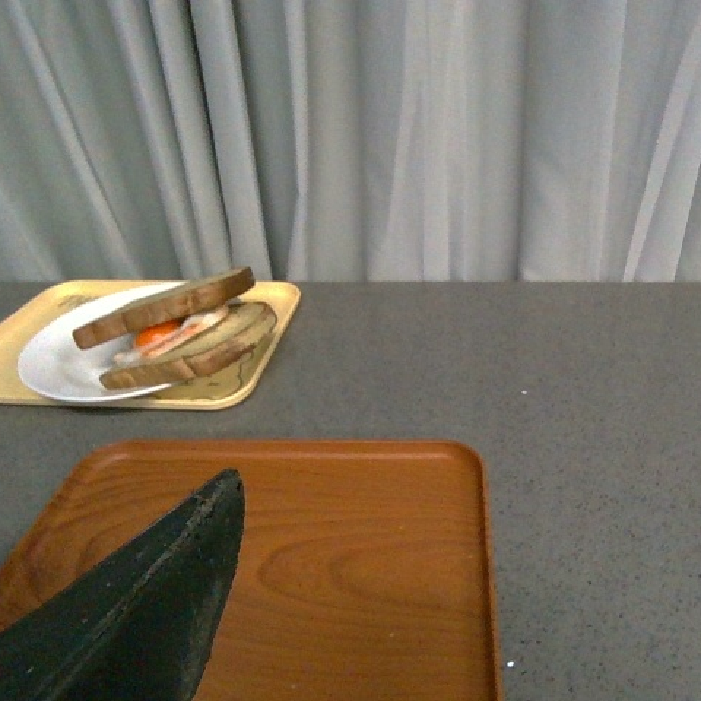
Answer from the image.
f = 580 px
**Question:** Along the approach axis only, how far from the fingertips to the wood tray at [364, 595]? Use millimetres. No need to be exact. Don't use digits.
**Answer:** one hundred fifty-six millimetres

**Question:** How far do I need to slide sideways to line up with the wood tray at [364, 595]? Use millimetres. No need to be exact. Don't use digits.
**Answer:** left fifty-three millimetres

